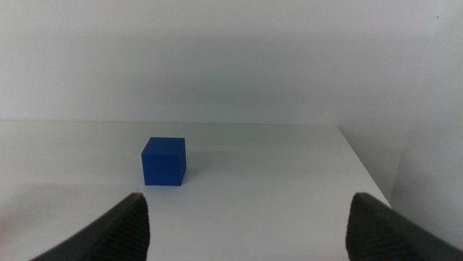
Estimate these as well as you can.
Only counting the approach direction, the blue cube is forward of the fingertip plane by 11.7 inches.
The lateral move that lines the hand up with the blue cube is 3.8 inches left.
